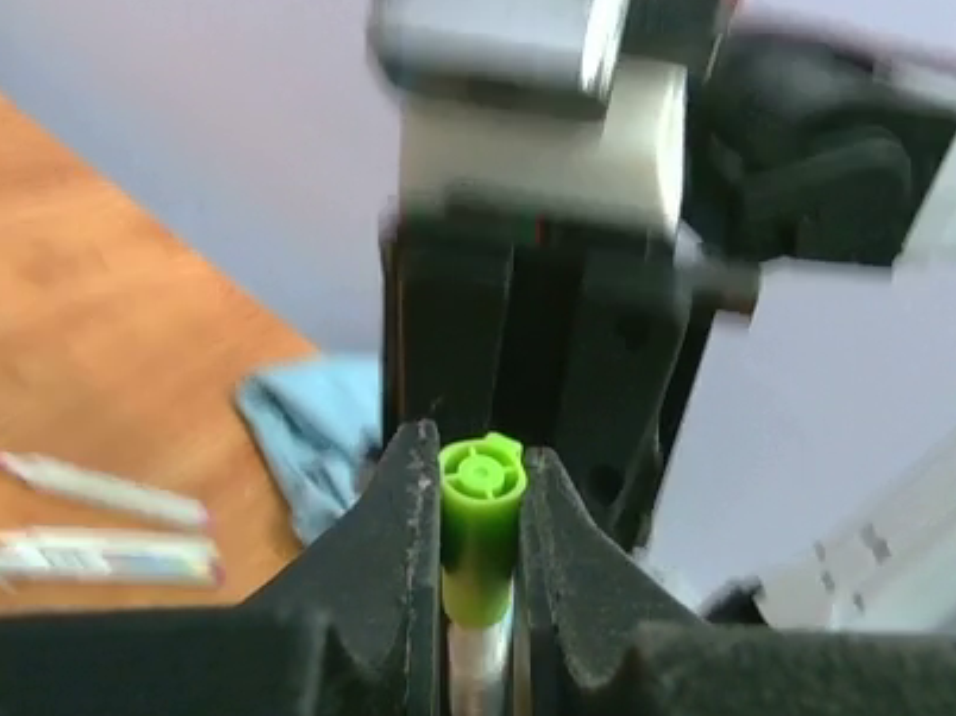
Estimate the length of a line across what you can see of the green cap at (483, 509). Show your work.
Actual size ≈ 2.6 cm
Endpoints: (483, 436), (483, 626)
Size in the image = 626 - 436 = 190 px
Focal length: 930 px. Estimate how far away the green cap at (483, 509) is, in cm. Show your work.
Distance = focal length × actual size / size in the image = 930 × 2.6 / 190 = 12.7 cm
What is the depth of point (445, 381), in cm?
18.6
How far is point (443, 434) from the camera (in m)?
0.191
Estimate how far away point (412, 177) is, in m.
0.187
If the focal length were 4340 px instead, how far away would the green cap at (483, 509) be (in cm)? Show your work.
Distance = focal length × actual size / size in the image = 4340 × 2.6 / 190 = 59.4 cm
